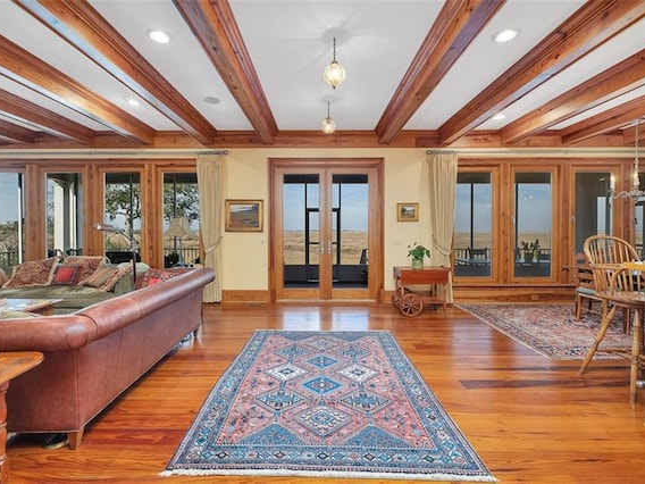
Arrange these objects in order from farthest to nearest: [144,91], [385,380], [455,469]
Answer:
[144,91]
[385,380]
[455,469]

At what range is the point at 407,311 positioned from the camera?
502 centimetres

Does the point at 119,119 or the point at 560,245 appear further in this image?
the point at 560,245

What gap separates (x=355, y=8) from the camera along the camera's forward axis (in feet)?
7.92

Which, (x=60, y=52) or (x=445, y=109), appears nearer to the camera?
(x=60, y=52)

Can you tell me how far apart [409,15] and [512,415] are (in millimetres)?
3063

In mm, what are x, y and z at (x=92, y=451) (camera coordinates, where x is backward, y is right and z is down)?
(-1848, -1357, 1234)

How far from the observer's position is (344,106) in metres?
4.40

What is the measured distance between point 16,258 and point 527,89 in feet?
27.3

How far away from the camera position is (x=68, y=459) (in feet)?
5.86

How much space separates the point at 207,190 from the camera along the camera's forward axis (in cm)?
551

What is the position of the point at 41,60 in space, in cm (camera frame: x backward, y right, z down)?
(-309, -278, -179)

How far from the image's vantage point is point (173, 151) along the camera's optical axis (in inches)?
222

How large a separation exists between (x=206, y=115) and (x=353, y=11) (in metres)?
2.96

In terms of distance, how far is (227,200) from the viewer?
5650mm

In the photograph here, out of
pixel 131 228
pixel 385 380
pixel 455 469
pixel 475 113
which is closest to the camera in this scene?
pixel 455 469

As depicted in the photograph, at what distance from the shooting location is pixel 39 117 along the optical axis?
14.3 ft

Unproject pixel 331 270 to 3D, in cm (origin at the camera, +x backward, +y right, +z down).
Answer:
(-584, 15, 53)

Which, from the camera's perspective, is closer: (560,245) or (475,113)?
(475,113)

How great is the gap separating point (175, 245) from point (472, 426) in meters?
5.33

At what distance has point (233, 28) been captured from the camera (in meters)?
2.56

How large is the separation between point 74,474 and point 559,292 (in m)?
6.98

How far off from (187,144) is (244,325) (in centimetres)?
342
